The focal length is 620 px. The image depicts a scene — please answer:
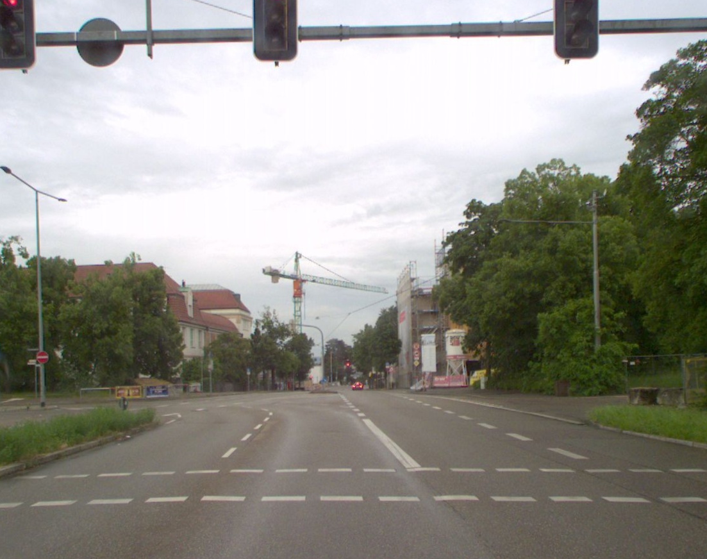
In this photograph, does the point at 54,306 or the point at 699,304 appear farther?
the point at 54,306

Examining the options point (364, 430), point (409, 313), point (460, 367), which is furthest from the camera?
point (409, 313)

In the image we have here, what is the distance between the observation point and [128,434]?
51.8 feet

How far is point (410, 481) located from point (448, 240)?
40.5m

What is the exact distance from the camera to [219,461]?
34.2ft

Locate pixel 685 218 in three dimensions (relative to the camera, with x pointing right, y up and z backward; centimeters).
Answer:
(949, 161, -1898)

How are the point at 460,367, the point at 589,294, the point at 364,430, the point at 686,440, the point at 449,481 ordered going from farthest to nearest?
the point at 460,367, the point at 589,294, the point at 364,430, the point at 686,440, the point at 449,481

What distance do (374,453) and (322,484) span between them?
348 cm

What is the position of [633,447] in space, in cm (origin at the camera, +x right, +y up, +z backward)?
(559, -338, -1253)

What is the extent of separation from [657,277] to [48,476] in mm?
18760

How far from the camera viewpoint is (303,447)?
40.6 feet

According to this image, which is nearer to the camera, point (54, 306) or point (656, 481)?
point (656, 481)

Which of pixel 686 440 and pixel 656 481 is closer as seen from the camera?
pixel 656 481

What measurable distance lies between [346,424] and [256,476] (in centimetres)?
906

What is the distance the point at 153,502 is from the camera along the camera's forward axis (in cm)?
697

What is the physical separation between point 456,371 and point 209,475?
211 feet

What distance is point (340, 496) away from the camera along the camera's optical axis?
729 cm

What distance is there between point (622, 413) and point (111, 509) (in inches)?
565

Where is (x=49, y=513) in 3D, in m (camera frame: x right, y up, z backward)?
(-3.43, -2.58, -6.50)

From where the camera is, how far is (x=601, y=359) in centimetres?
3392

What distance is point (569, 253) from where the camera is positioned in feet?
126

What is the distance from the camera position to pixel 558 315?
35047mm

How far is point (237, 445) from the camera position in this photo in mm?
12760
